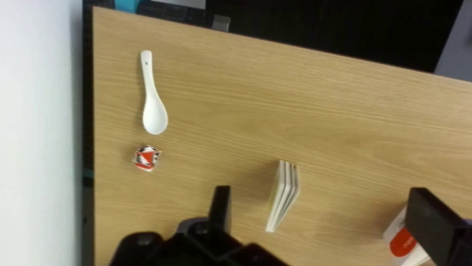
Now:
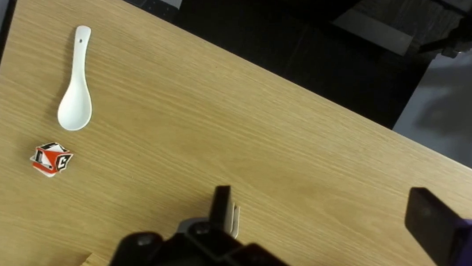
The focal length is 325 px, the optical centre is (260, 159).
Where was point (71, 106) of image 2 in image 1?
[151, 115]
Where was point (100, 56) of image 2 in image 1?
[162, 70]
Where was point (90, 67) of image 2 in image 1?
[158, 81]
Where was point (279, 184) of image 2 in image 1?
[328, 141]
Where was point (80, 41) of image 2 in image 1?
[145, 63]
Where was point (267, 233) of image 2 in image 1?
[326, 183]
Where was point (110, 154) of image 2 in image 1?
[188, 145]
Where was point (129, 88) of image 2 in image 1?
[190, 90]
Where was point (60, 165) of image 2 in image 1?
[154, 161]
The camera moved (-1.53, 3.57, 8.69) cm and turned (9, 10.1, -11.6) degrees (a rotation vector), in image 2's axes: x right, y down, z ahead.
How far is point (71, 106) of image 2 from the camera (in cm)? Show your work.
In image 1: (151, 115)
Lens distortion: small
With the camera's turn undone = (151, 115) rotated by (-9, -10.1, 11.6) degrees = (92, 136)
Parallax in y = 136 − 106 = 30 px
Pixels from centre = 136 − 159 = -23 px
Depth = (focal length × move down − pixels from centre × move ahead) / parallax = (325 × 3.57 − (-23) × 8.69) / 30 = (1160.25 − (-199.87)) / 30 = 1360.12 / 30 = 45.3 cm
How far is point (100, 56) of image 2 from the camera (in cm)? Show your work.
In image 1: (162, 70)
Lens distortion: small
With the camera's turn undone = (162, 70) rotated by (-9, -10.1, 11.6) degrees = (116, 95)
Parallax in y = 95 − 56 = 39 px
Pixels from centre = 95 − 159 = -64 px
Depth = (focal length × move down − pixels from centre × move ahead) / parallax = (325 × 3.57 − (-64) × 8.69) / 39 = (1160.25 − (-556.16)) / 39 = 1716.41 / 39 = 44.0 cm
